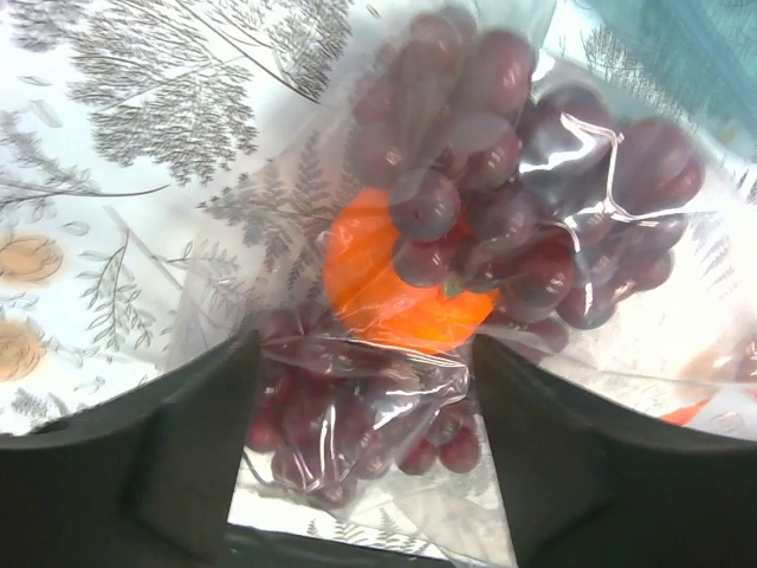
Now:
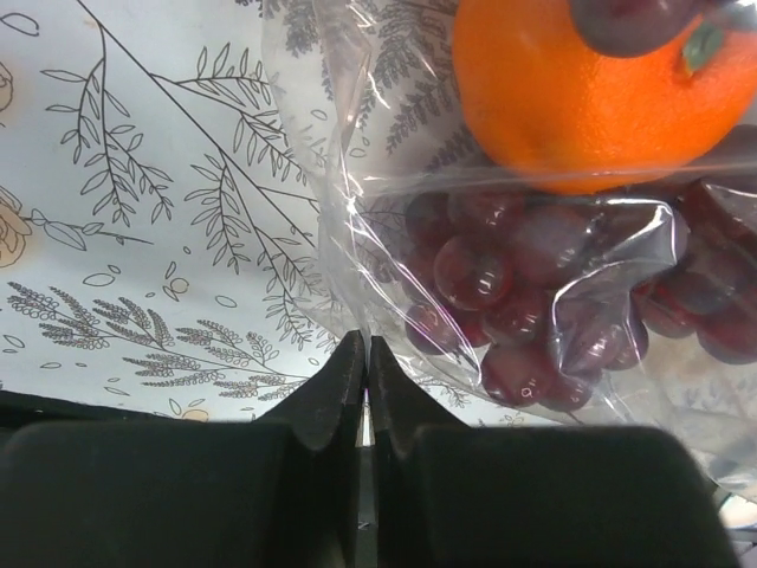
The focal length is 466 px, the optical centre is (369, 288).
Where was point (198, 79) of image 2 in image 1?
[183, 259]
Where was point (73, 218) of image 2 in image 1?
[78, 345]
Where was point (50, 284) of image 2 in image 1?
[49, 391]
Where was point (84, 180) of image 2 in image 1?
[92, 319]
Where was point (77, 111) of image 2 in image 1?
[99, 277]
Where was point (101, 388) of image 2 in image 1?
hidden
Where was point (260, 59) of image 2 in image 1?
[226, 249]
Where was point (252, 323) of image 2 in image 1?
hidden
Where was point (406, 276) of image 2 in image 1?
hidden
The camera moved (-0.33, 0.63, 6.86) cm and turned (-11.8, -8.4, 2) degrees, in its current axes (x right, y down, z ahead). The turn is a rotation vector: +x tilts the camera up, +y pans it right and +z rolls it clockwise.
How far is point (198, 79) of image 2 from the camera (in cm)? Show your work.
Same point in image 1: (183, 259)
Lens distortion: small
Corrected for the turn = (183, 259) rotated by (11.8, 8.4, -2) degrees = (251, 169)
Shift in y = 169 - 79 = 90 px
Pixels from centre = 169 - 288 = -119 px
Depth = (focal length · move down - pixels from centre · move ahead) / shift = (466 · 0.63 - (-119) · 6.86) / 90 = (293.58 - (-816.34)) / 90 = 1109.92 / 90 = 12.3 cm
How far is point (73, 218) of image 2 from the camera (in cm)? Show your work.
Same point in image 1: (78, 345)
Lens distortion: small
Corrected for the turn = (78, 345) rotated by (11.8, 8.4, -2) degrees = (167, 256)
Shift in x = 167 - 73 = 94 px
Pixels from centre = 167 - 369 = -202 px
Depth = (focal length · move right - pixels from centre · move ahead) / shift = (466 · (-0.33) - (-202) · 6.86) / 94 = (-153.78 - (-1385.72)) / 94 = 1231.94 / 94 = 13.1 cm
